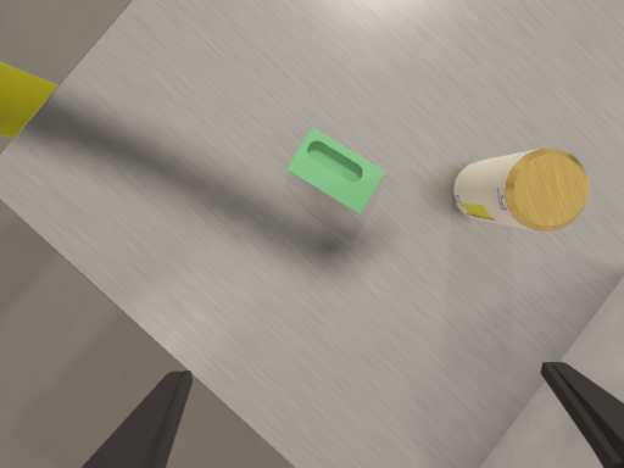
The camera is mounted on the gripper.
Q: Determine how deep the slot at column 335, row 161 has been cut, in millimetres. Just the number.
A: 9
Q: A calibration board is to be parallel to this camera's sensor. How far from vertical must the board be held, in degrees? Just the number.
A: 85
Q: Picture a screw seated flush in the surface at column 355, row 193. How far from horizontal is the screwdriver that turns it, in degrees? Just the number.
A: 90
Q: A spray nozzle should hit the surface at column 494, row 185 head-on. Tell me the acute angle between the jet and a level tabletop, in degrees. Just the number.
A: 0
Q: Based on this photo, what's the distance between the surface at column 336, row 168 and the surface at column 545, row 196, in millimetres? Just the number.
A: 174
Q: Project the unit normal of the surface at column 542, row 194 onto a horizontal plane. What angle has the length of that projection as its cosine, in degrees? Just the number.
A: 90
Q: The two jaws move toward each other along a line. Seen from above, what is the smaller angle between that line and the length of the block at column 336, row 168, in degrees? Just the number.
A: 33
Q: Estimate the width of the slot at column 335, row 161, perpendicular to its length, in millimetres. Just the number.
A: 16
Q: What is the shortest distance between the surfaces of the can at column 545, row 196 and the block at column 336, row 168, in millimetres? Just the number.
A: 64
